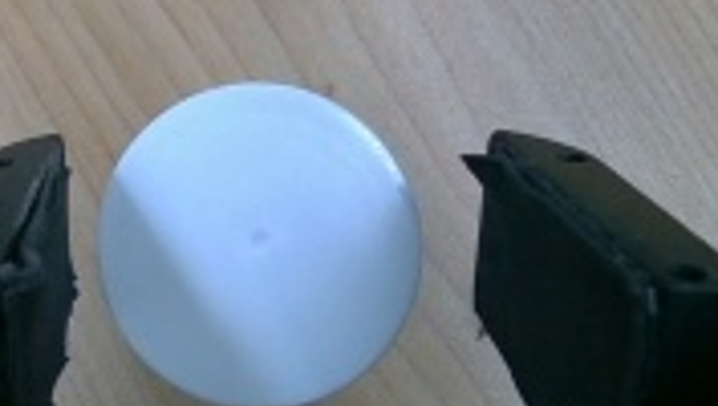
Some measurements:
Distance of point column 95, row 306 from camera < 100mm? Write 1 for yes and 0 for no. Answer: 0
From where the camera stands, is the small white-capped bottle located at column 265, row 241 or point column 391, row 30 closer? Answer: That's the small white-capped bottle located at column 265, row 241.
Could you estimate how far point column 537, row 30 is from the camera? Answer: It's 175mm away.
